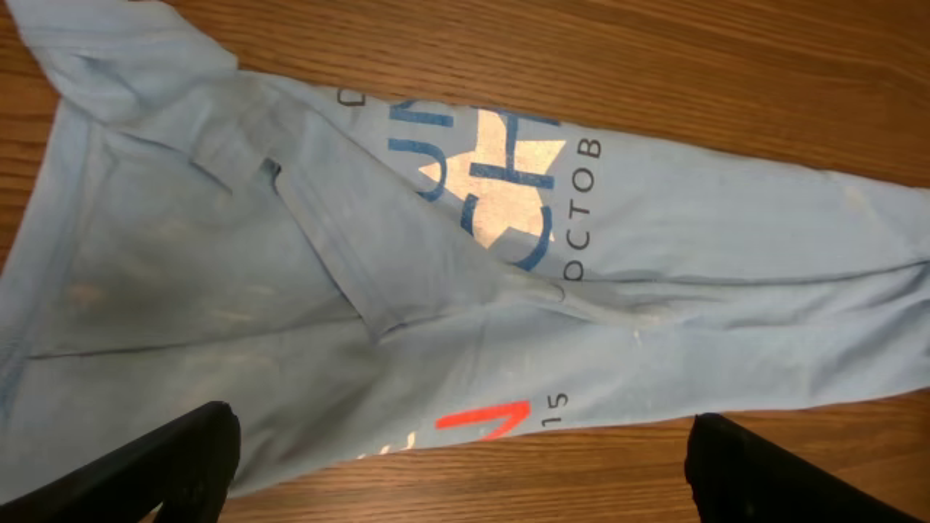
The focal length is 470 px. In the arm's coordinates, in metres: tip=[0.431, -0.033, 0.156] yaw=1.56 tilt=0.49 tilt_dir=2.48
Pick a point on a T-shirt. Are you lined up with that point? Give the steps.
T-shirt: at (411, 273)
Going straight down, the gripper lands at: (373, 307)
Gap right in the picture ≈ 0.021 m
Gap up in the picture ≈ 0.016 m
Picture right, in the arm's axes = (cos(yaw), sin(yaw)) = (cos(1.56), sin(1.56)) = (0.011, 1.000)
Picture up, in the arm's axes = (-sin(yaw), cos(yaw)) = (-1.000, 0.011)
Move = gap right × picture right + gap up × picture up = 0.021 × (0.011, 1.000) + 0.016 × (-1.000, 0.011) = (-0.016, 0.021) m
New position = tip + move = (0.431, -0.033) + (-0.016, 0.021) = (0.415, -0.012) m
Distance to move = √((-0.016)² + 0.021²) = 0.026 m
Lined up (within 0.02 m)? 0.026 ≥ 0.02, so no
